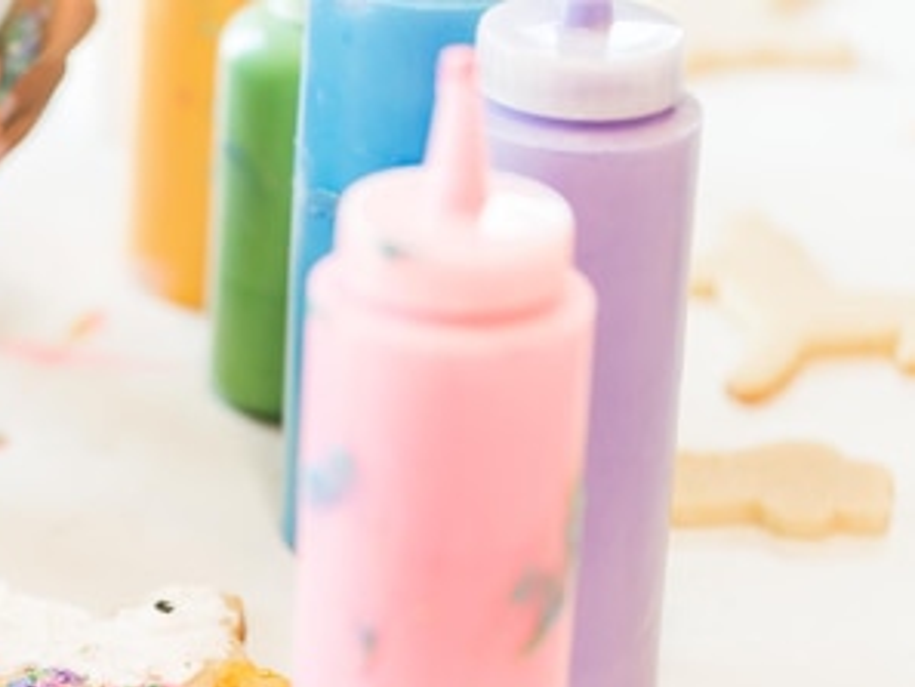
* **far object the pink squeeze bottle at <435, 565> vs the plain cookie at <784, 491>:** plain cookie
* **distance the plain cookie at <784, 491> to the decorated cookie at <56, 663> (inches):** 7.3
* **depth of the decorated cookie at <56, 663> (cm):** 84.0
